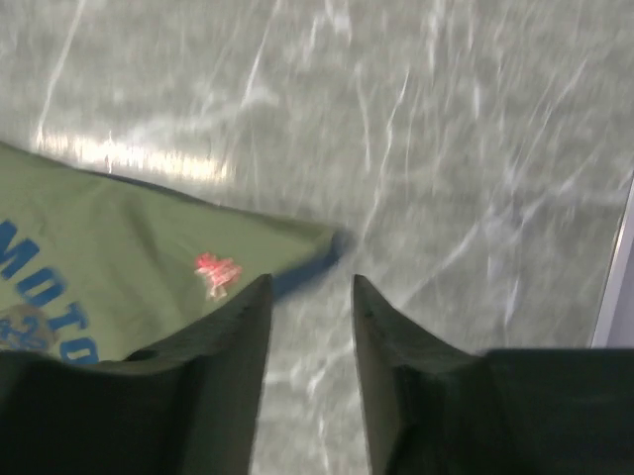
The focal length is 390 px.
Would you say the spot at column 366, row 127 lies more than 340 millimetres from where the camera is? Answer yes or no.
no
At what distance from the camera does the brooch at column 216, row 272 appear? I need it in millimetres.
259 millimetres
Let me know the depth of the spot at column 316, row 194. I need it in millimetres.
256 millimetres
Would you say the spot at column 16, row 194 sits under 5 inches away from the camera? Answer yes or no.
no
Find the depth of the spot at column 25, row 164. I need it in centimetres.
25.6 centimetres
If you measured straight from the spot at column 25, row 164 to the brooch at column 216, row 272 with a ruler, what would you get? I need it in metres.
0.146 metres
